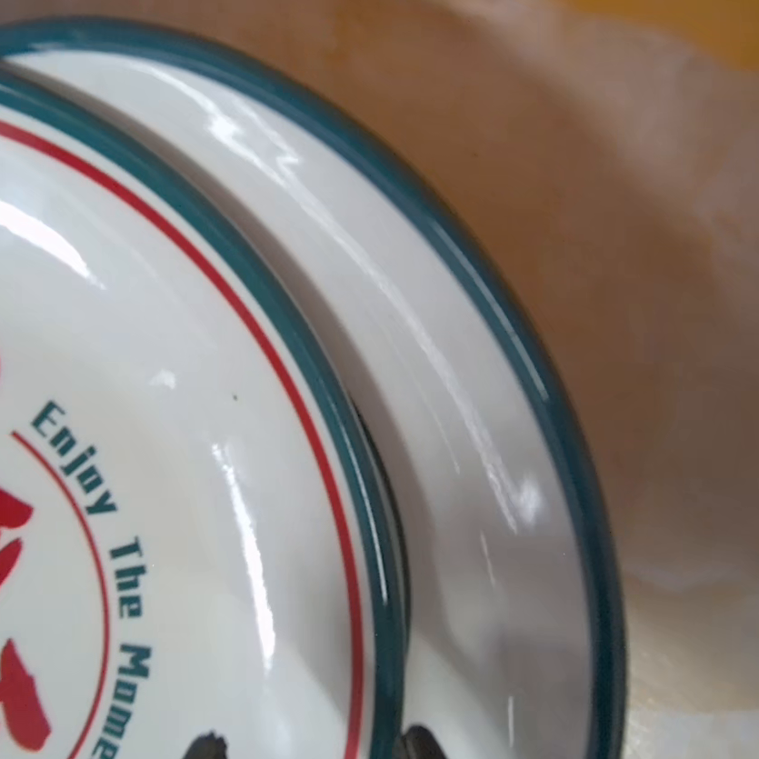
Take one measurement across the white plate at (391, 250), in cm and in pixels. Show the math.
Physical span ≈ 12.6 cm
Edge pixels: (136, 25), (620, 751)
Apparent span = √((620 - 136)² + (751 - 25)²) = 873 px
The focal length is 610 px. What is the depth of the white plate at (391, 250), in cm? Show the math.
Depth = focal length × physical span / apparent span = 610 × 12.6 / 873 = 8.8 cm
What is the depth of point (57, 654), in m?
0.12
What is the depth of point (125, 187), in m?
0.10
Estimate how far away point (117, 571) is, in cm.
11.9
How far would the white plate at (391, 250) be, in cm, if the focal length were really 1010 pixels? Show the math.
Depth = focal length × physical span / apparent span = 1010 × 12.6 / 873 = 14.6 cm
